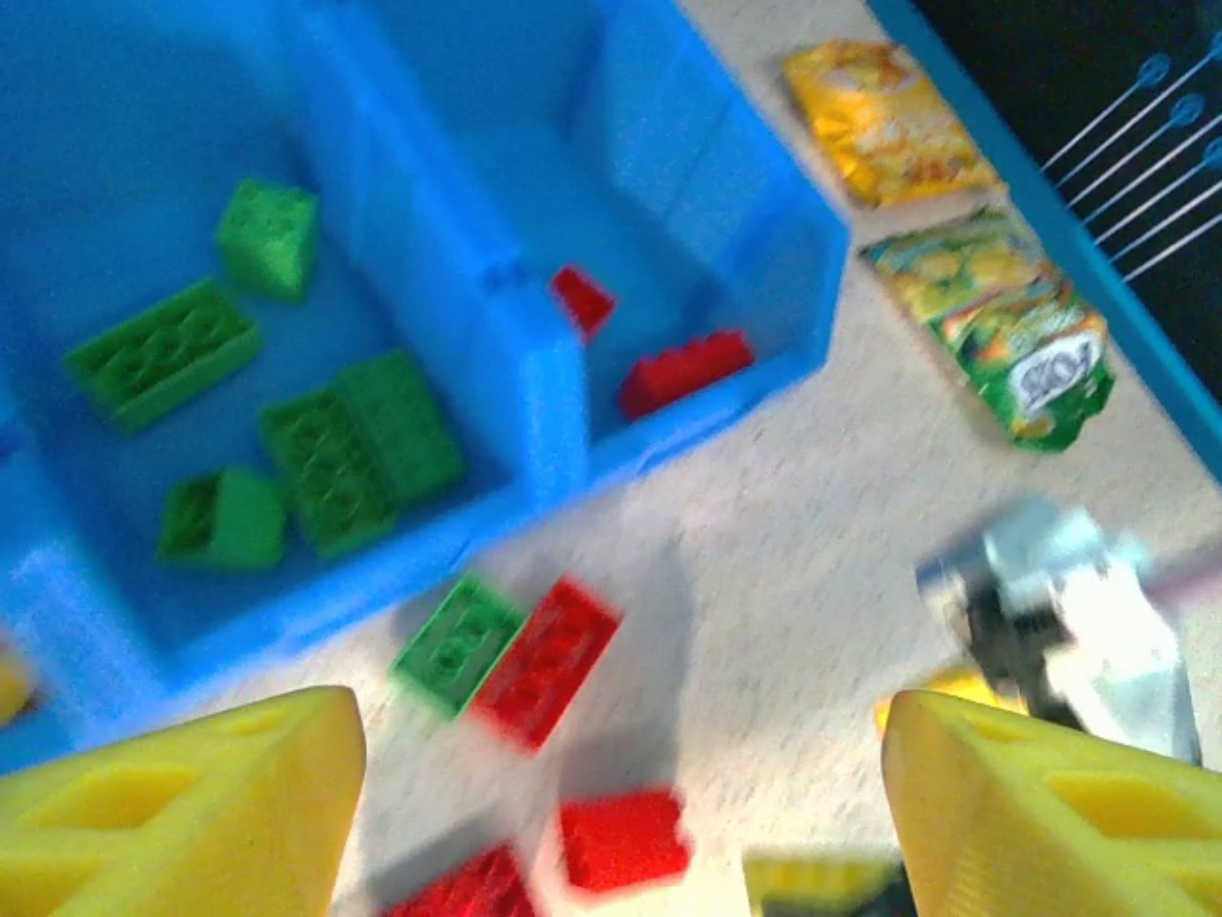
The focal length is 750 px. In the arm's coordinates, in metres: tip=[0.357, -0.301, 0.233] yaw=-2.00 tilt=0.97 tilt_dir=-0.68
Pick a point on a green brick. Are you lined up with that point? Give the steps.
Green brick: at (155, 362)
Where the gripper would land if it went straight down: (429, 790)
Gap right in the picture ≈ -0.126 m
Gap up in the picture ≈ 0.149 m
Picture right, in the arm's axes = (cos(yaw), sin(yaw)) = (cos(-2.00), sin(-2.00)) = (-0.416, -0.909)
Picture up, in the arm's axes = (-sin(yaw), cos(yaw)) = (0.909, -0.416)
Move = gap right × picture right + gap up × picture up = -0.126 × (-0.416, -0.909) + 0.149 × (0.909, -0.416) = (0.188, 0.053) m
New position = tip + move = (0.357, -0.301) + (0.188, 0.053) = (0.545, -0.248) m
Distance to move = √(0.188² + 0.053²) = 0.195 m
Lined up (within 0.02 m)? 0.195 ≥ 0.02, so no
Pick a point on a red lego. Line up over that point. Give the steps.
Red lego: at (621, 841)
Where the gripper would land if it went straight down: (429, 790)
Gap right in the picture ≈ 0.067 m
Gap up in the picture ≈ -0.017 m
Picture right, in the arm's axes = (cos(yaw), sin(yaw)) = (cos(-2.00), sin(-2.00)) = (-0.416, -0.909)
Picture up, in the arm's axes = (-sin(yaw), cos(yaw)) = (0.909, -0.416)
Move = gap right × picture right + gap up × picture up = 0.067 × (-0.416, -0.909) + (-0.017) × (0.909, -0.416) = (-0.043, -0.054) m
New position = tip + move = (0.357, -0.301) + (-0.043, -0.054) = (0.314, -0.355) m
Distance to move = √((-0.043)² + (-0.054)²) = 0.069 m
Lined up to begin with (within 0.02 m)? 0.069 ≥ 0.02, so no
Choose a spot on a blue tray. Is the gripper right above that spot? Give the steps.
Blue tray: at (485, 144)
Where the gripper would land if it went straight down: (429, 790)
Gap right in the picture ≈ -0.008 m, ignoring height (the point only appears right of the landing spot because of the viewpoint)
Gap up in the picture ≈ 0.324 m
Picture right, in the arm's axes = (cos(yaw), sin(yaw)) = (cos(-2.00), sin(-2.00)) = (-0.416, -0.909)
Picture up, in the arm's axes = (-sin(yaw), cos(yaw)) = (0.909, -0.416)
Move = gap right × picture right + gap up × picture up = -0.008 × (-0.416, -0.909) + 0.324 × (0.909, -0.416) = (0.298, -0.128) m
New position = tip + move = (0.357, -0.301) + (0.298, -0.128) = (0.655, -0.429) m
Distance to move = √(0.298² + (-0.128)²) = 0.324 m
Lined up (within 0.02 m)? 0.324 ≥ 0.02, so no
